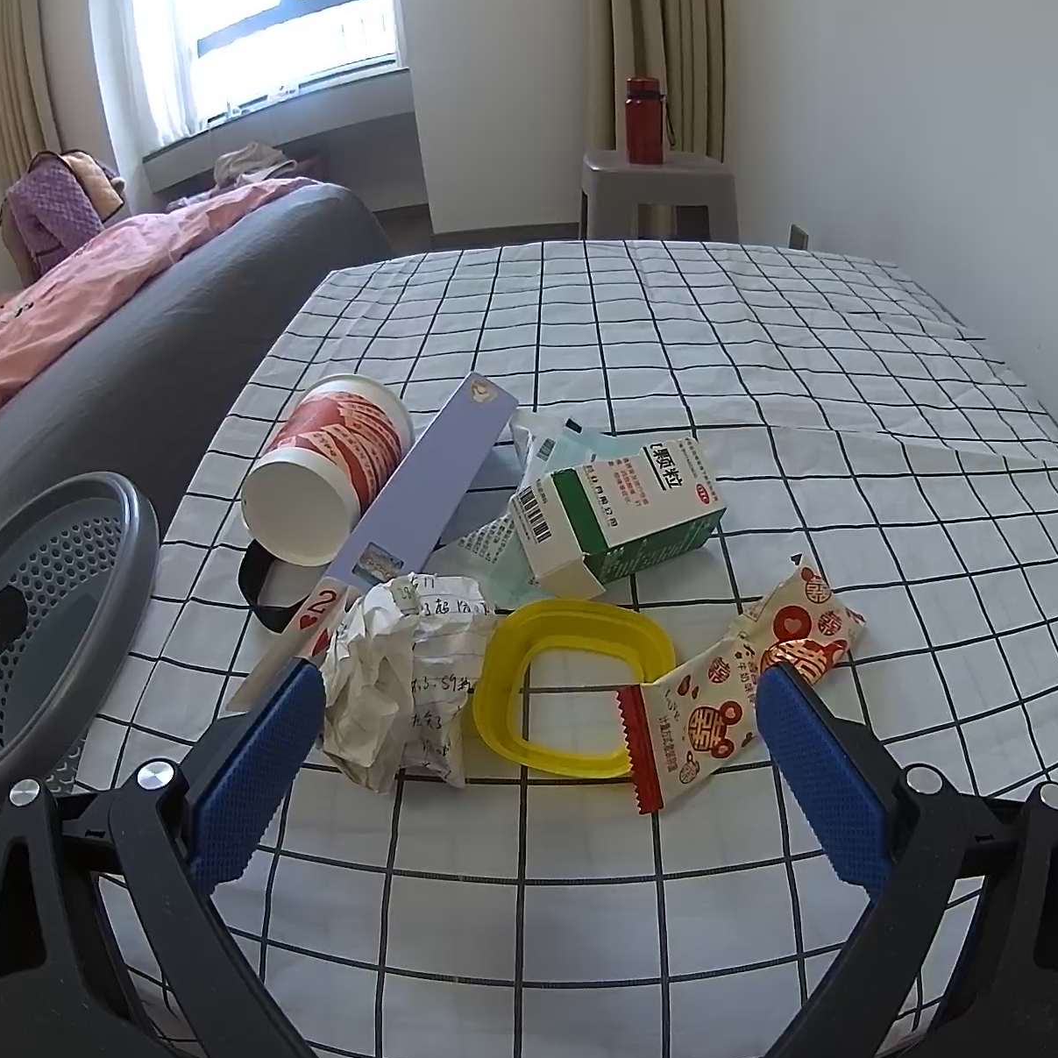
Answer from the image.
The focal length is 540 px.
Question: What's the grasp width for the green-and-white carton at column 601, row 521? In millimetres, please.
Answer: 51 millimetres.

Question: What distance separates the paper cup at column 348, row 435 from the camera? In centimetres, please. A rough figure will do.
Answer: 22 centimetres.

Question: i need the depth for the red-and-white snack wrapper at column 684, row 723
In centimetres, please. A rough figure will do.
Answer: 17 centimetres.

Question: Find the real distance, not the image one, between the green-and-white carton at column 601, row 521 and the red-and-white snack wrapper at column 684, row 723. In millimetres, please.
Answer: 82 millimetres.

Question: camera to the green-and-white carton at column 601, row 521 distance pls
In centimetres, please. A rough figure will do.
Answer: 21 centimetres.

